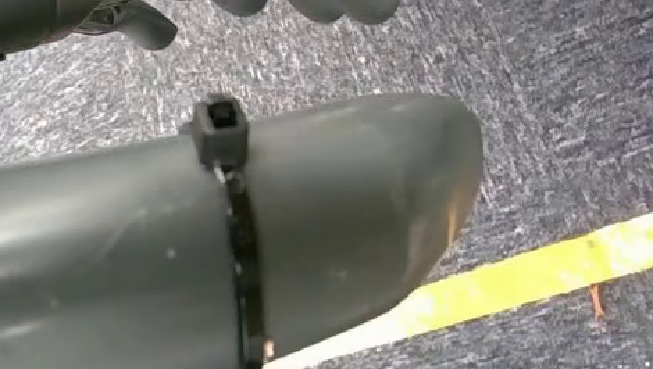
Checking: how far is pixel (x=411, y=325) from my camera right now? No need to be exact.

62 cm

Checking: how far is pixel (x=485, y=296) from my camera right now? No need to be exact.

60 cm

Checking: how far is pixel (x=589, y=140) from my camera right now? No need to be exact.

59 cm

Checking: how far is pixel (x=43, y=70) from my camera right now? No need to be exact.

91 cm

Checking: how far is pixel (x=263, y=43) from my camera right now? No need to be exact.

76 cm

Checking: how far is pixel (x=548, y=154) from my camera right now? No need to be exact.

60 cm

